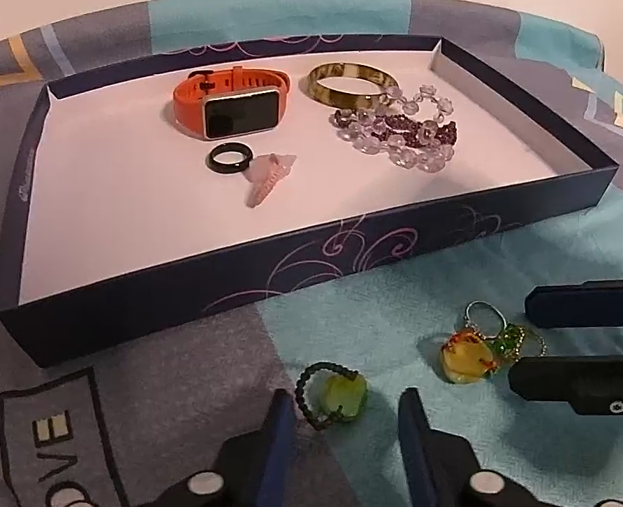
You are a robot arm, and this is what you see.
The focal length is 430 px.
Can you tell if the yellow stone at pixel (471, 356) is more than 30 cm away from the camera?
no
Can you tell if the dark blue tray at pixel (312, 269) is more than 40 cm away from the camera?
no
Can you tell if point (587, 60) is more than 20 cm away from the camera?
yes
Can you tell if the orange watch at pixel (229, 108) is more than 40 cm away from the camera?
no
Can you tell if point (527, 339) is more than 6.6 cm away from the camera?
yes
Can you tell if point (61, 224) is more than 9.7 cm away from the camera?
yes
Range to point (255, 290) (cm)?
roughly 14.9 cm
